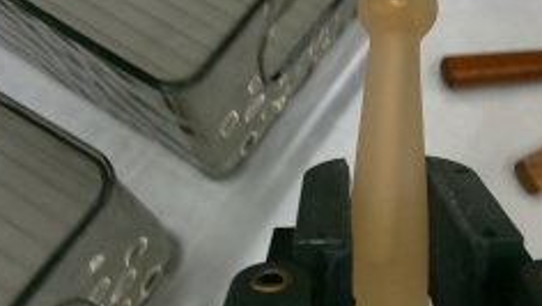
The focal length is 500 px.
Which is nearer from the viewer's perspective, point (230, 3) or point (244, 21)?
point (244, 21)

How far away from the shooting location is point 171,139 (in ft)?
0.657

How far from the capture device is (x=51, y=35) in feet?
0.550

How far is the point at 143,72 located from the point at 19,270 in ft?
0.354

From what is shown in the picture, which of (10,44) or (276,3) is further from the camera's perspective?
(10,44)

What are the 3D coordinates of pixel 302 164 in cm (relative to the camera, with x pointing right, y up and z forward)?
(1.4, -0.5, 21.5)

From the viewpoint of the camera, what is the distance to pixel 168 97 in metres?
0.149

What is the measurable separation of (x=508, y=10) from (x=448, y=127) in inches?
3.00

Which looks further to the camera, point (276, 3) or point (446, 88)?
point (446, 88)

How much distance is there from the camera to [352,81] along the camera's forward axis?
22.9 centimetres

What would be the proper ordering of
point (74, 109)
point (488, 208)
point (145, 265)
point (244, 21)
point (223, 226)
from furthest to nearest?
1. point (74, 109)
2. point (223, 226)
3. point (145, 265)
4. point (244, 21)
5. point (488, 208)

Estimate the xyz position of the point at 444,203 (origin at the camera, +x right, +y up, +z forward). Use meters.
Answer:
(0.029, -0.008, 0.079)

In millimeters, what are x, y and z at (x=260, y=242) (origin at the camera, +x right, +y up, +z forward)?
(-4, -36, 203)

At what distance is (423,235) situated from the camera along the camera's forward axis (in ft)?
0.279

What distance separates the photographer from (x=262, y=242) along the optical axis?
203 mm

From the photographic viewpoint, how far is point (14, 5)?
0.165m

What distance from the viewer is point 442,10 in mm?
242

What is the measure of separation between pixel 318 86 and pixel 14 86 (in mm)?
136

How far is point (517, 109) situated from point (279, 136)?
0.361ft

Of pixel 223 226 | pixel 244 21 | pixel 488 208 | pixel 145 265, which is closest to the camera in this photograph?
pixel 488 208

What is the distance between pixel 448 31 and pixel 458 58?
0.026m

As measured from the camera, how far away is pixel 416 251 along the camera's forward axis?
0.278 ft

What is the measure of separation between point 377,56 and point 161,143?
0.151m
